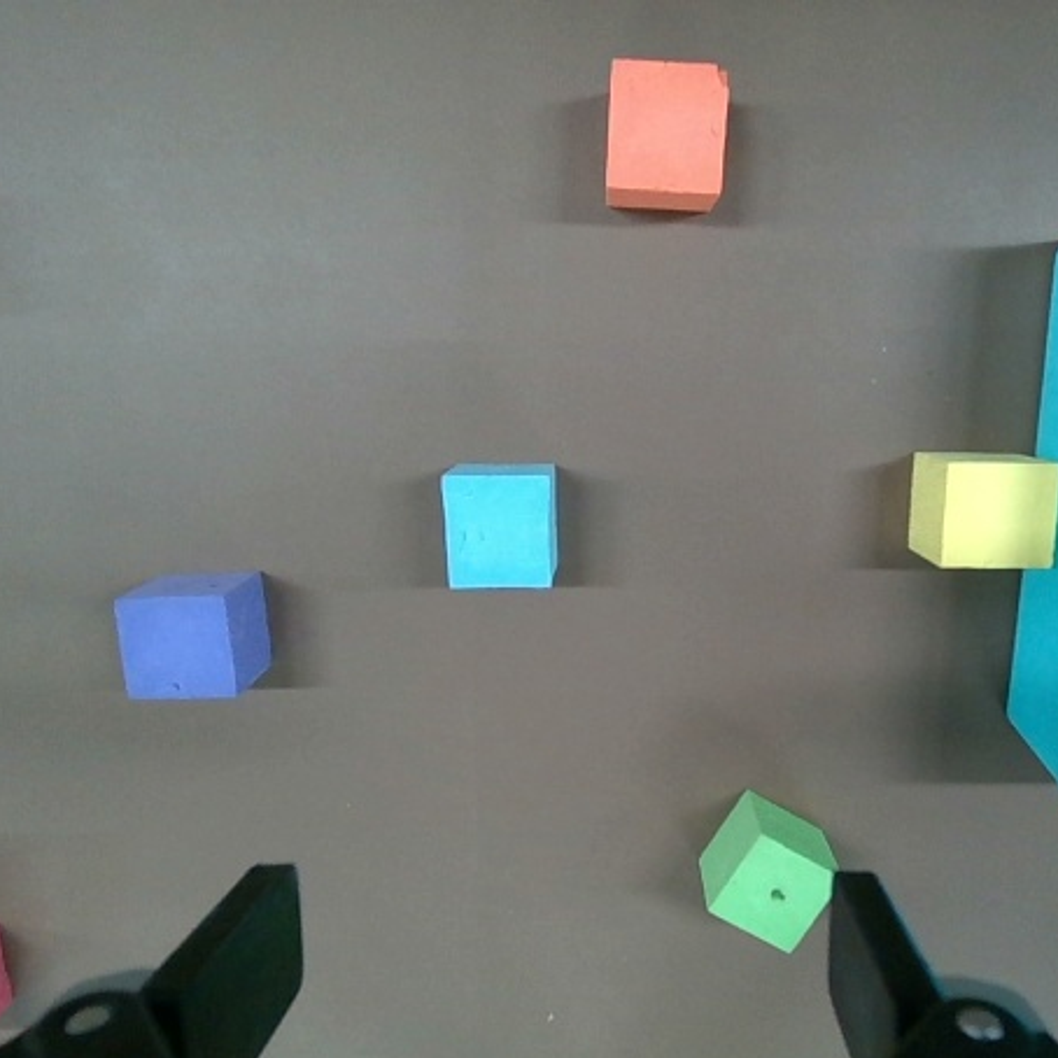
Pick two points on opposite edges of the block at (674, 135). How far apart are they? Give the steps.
Physical span ≈ 5.9 cm
Edges: (609, 133), (726, 138)
Span in pixels = √((726 - 609)² + (138 - 133)²) = 117 px
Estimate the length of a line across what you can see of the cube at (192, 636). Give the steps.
Physical span ≈ 8.2 cm
Edges: (121, 639), (270, 633)
Span in pixels = √((270 - 121)² + (639 - 633)²) = 149 px
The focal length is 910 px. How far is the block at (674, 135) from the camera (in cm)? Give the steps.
Distance from the camera = focal length × physical span / span in pixels = 910 × 5.9 / 117 = 45.9 cm
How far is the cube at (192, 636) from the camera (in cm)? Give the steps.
Distance from the camera = focal length × physical span / span in pixels = 910 × 8.2 / 149 = 50.1 cm
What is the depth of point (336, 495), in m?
0.546
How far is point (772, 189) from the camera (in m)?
0.515
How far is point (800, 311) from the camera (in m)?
0.530
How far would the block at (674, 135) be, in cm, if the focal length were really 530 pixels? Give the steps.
Distance from the camera = focal length × physical span / span in pixels = 530 × 5.9 / 117 = 26.7 cm
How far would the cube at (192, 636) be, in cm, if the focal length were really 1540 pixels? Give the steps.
Distance from the camera = focal length × physical span / span in pixels = 1540 × 8.2 / 149 = 84.8 cm
